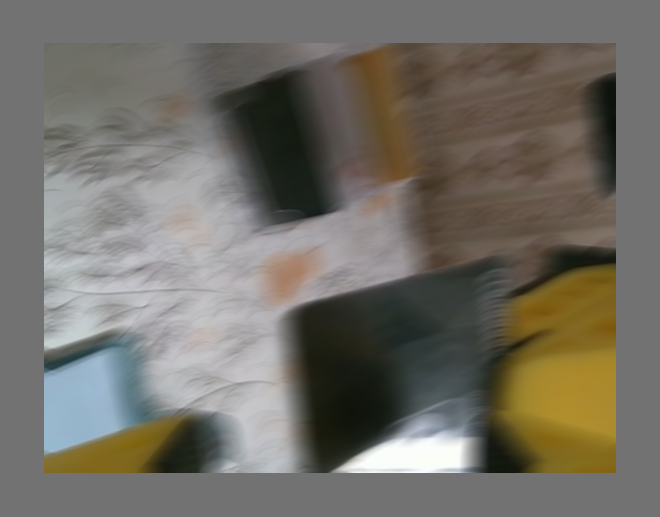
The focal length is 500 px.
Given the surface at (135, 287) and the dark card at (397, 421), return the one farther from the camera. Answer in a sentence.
Looking at the surface at (135, 287) and the dark card at (397, 421), the one further back is the surface at (135, 287).
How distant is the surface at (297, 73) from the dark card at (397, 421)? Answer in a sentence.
Going straight from the dark card at (397, 421) to the surface at (297, 73) covers 24.8 cm.
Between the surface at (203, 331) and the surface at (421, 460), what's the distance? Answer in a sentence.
Measured in 3D, the distance from the surface at (203, 331) to the surface at (421, 460) is 20.4 cm.
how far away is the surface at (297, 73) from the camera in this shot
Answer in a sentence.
The camera sees the surface at (297, 73) at a depth of 30.1 cm.
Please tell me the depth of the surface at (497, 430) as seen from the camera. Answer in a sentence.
Relative to the camera, the surface at (497, 430) sits at a depth of 8.0 cm.
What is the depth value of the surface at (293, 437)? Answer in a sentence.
Looking through the camera, the surface at (293, 437) is about 36.2 cm away.
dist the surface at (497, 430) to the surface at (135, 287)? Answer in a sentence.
The surface at (135, 287) lies at a distance from the surface at (497, 430) of about 20.7 cm.
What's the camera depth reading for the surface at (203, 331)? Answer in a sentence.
The estimated depth of the surface at (203, 331) from the camera is 28.8 cm.
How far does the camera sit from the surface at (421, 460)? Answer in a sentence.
The camera is separated from the surface at (421, 460) by 10.6 cm.
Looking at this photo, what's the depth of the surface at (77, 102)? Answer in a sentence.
The distance between the lens and the surface at (77, 102) is 22.5 cm.
